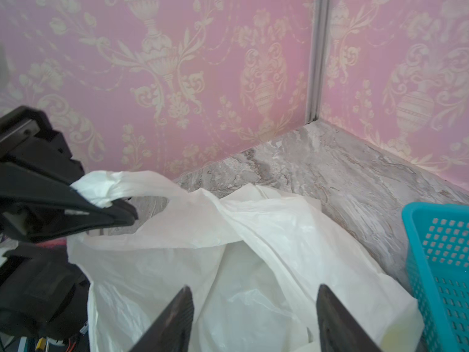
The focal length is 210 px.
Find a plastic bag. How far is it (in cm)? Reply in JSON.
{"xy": [254, 281], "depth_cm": 34.6}
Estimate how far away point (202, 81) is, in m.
0.550
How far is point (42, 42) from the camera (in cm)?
37.7
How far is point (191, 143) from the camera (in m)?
0.623
